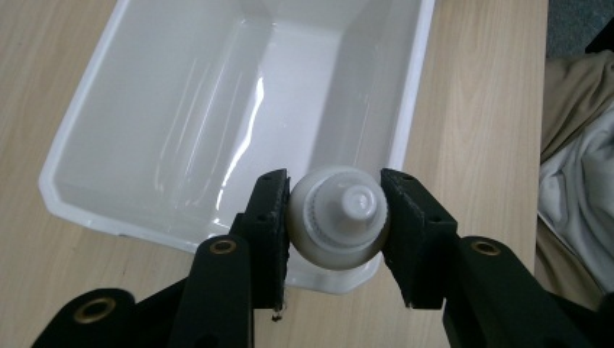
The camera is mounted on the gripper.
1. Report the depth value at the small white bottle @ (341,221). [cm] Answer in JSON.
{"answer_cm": 8.1}
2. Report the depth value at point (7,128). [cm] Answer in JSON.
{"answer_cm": 32.2}
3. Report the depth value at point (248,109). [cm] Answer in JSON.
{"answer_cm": 30.5}
